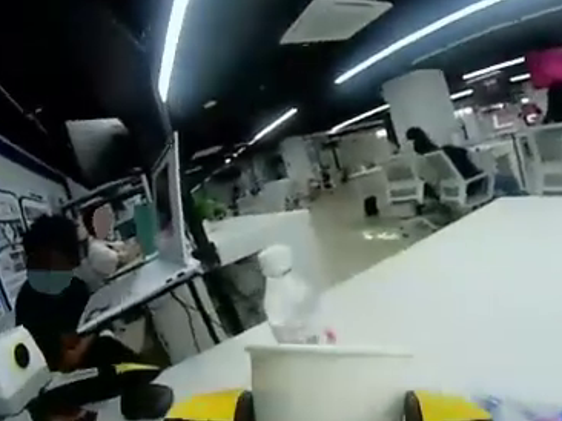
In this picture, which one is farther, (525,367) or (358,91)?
(358,91)

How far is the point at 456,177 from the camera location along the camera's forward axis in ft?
8.71

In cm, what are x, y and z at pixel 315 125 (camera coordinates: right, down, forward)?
(50.5, -130.8, 482.0)

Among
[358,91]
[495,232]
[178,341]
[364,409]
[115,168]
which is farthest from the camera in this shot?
[358,91]

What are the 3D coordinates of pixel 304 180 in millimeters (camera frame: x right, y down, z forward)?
(358, -457, 4909)

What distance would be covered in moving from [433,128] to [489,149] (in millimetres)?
1332

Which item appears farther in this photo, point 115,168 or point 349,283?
point 115,168

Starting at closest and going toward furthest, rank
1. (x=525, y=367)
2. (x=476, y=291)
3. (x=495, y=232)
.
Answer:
(x=525, y=367)
(x=476, y=291)
(x=495, y=232)

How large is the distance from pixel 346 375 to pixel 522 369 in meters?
0.28

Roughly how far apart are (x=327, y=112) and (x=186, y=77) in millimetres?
2172

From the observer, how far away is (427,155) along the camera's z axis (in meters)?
2.81

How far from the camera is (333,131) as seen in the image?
15.569 feet

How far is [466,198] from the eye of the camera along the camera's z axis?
8.898 ft

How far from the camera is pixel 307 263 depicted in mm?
2007

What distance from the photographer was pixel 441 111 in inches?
156.80

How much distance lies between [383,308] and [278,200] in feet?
8.30

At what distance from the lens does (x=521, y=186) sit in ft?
9.18

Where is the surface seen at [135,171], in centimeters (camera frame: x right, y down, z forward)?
(-75.2, -21.6, 155.5)

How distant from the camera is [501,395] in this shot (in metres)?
0.22

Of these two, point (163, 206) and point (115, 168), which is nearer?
point (163, 206)

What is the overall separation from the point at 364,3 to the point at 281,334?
10.766 ft

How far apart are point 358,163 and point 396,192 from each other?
1554mm

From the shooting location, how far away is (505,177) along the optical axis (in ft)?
9.32
